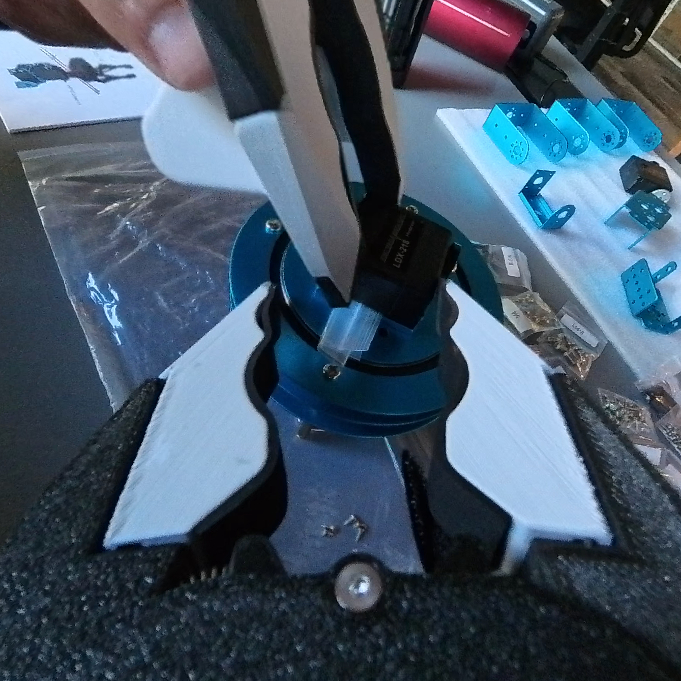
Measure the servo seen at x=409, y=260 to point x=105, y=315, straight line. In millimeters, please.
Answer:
163 mm or so.
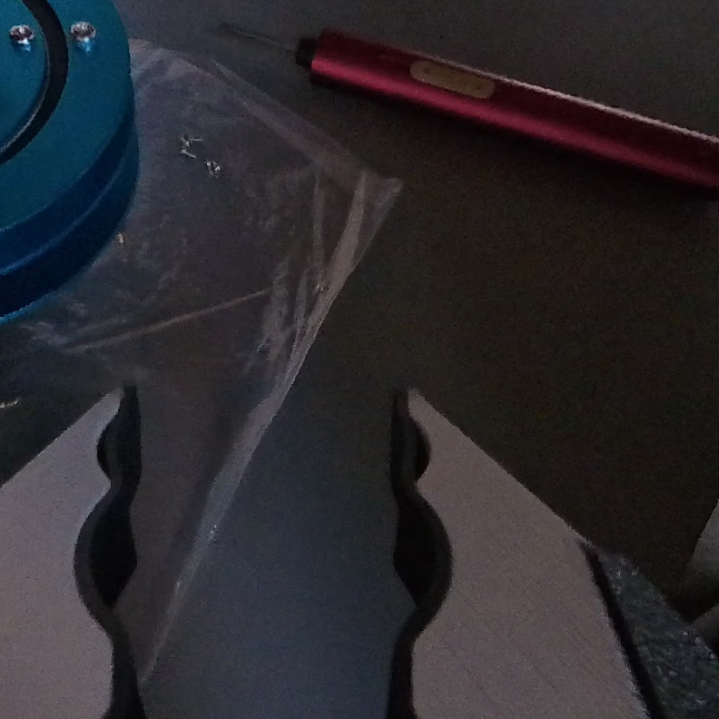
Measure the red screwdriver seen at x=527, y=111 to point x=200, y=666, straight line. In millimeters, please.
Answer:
228 mm or so.
